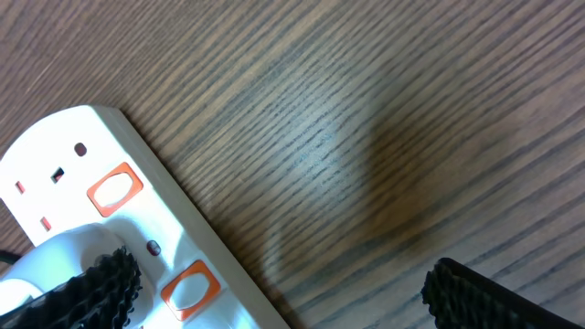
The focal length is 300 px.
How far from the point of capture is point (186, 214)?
13.5 cm

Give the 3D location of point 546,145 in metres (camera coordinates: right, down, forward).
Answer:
(0.098, -0.007, 0.112)

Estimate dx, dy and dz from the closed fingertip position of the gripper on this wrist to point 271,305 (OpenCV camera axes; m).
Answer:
(-0.008, 0.031, 0.042)

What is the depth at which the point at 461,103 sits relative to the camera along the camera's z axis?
118mm

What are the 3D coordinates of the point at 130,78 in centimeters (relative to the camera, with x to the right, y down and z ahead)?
(-8.3, -4.4, 15.3)

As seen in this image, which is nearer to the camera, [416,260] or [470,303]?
[470,303]

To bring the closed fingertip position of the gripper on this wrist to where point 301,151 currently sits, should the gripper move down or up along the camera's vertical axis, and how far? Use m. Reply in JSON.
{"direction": "up", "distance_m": 0.040}

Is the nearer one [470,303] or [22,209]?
[470,303]

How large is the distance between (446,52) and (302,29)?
0.061 meters

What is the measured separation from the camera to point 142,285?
0.395 ft

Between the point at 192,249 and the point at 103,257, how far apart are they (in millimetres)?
32

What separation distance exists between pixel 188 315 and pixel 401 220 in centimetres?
9.8

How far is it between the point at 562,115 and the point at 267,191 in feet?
0.395

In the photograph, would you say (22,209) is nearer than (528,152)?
No

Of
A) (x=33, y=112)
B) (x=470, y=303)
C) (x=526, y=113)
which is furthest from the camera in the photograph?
(x=33, y=112)

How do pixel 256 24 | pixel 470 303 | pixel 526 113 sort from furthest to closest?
pixel 256 24
pixel 526 113
pixel 470 303

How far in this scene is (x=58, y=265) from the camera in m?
0.096

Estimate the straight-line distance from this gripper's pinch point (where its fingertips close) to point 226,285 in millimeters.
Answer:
42

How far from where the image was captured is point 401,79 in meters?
0.123

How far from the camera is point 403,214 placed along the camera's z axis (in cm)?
12.6

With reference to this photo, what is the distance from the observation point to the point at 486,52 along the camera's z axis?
0.378 ft

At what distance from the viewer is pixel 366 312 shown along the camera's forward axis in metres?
0.131

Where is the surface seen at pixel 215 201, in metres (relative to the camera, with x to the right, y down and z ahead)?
(-0.037, 0.019, 0.146)

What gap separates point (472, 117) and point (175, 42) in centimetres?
13.9

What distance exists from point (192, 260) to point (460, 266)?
0.099 meters

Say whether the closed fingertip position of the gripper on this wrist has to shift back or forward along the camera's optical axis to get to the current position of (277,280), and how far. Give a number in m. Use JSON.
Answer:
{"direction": "forward", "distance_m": 0.045}

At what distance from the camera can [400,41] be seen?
122 millimetres
